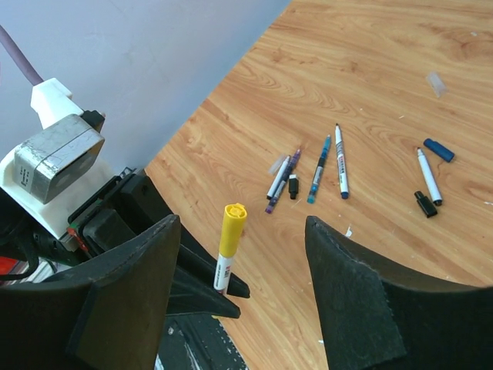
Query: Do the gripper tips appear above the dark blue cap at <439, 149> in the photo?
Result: No.
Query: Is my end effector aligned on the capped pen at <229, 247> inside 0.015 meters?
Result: No.
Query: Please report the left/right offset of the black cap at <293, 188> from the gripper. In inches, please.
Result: 3.3 inches right, more or less.
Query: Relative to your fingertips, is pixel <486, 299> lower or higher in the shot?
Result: In the shot, pixel <486, 299> appears lower than the fingertips.
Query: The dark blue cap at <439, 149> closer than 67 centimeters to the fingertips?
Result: Yes.
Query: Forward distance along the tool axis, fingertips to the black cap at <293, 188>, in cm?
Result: It's 21.7 centimeters.
